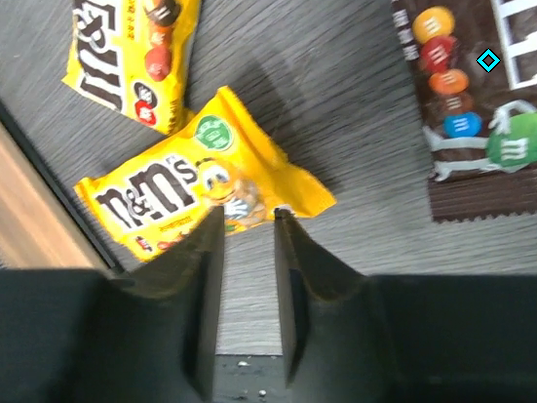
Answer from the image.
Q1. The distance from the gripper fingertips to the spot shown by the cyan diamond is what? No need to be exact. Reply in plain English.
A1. Around 94 millimetres, I'd say.

